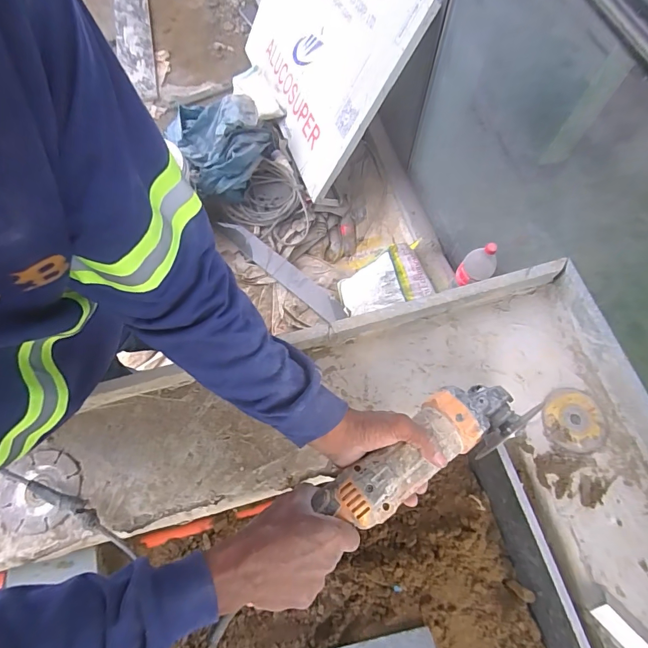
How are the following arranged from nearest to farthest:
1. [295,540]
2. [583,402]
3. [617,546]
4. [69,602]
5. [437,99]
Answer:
[69,602], [295,540], [617,546], [583,402], [437,99]

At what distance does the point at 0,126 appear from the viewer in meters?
0.176

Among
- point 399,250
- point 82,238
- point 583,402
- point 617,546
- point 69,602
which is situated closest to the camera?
point 82,238

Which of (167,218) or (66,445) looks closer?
(167,218)

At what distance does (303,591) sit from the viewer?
367 mm

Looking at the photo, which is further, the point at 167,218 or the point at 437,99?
the point at 437,99

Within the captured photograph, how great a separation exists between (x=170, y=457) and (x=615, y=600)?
576 mm

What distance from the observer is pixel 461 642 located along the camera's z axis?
0.517 meters

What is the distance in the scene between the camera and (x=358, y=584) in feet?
1.742

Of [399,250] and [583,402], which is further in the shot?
[399,250]

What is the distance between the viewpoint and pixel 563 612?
1.419ft

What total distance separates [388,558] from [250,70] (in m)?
1.871

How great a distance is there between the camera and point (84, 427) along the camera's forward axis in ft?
1.836

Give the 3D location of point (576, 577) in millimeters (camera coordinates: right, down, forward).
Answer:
(308, 310, 478)

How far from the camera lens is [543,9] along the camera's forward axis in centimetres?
122.7

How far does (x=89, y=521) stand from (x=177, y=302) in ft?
1.047

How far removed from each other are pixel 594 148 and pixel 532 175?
0.735 ft

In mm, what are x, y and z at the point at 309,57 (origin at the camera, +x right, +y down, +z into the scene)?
(-52, -1005, 1513)

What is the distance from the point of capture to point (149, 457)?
54.2cm

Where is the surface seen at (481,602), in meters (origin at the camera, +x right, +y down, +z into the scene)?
(0.211, 0.373, 0.524)

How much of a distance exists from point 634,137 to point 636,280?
64.0cm

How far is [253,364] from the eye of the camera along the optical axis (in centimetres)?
39.9

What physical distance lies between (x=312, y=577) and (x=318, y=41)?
5.417 feet
